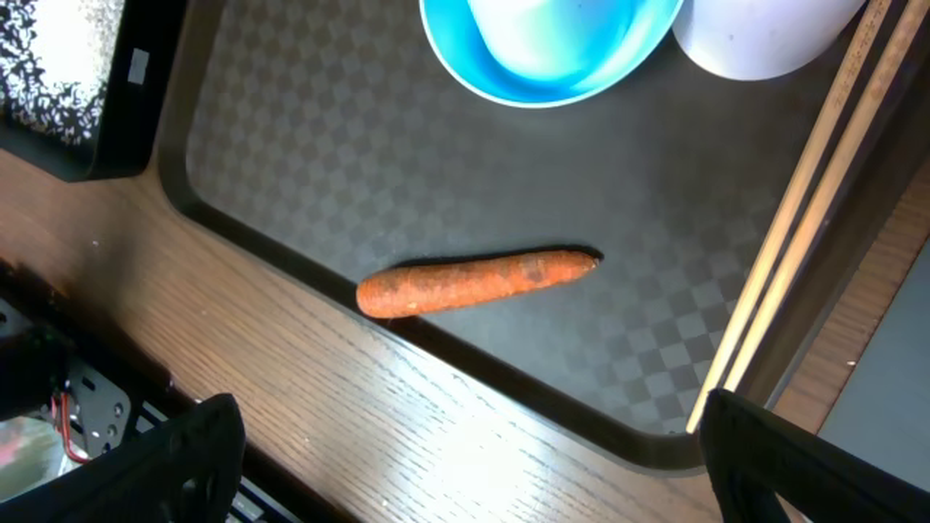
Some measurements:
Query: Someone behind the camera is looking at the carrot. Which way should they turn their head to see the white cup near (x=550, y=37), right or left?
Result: right
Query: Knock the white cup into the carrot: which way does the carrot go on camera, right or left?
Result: left
